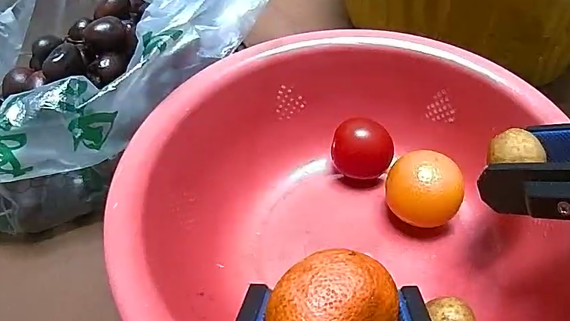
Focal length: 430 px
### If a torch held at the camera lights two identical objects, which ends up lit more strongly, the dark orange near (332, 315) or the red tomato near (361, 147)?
the dark orange

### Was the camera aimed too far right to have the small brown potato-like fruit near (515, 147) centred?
no

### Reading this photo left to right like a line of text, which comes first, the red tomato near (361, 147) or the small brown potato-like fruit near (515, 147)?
the red tomato

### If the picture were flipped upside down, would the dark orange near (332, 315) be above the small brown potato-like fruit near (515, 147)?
yes

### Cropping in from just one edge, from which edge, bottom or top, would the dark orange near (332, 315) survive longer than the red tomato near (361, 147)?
top

